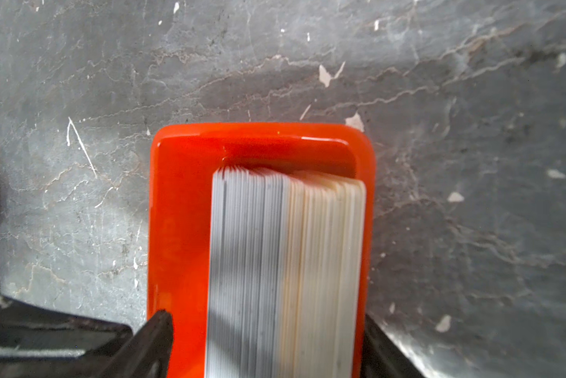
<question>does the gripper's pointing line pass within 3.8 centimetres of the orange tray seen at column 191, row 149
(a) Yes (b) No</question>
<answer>(b)</answer>
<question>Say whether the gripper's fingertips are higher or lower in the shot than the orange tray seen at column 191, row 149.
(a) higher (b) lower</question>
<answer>(b)</answer>
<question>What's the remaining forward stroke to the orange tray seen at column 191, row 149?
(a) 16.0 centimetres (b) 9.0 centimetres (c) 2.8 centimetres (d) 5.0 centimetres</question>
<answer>(d)</answer>
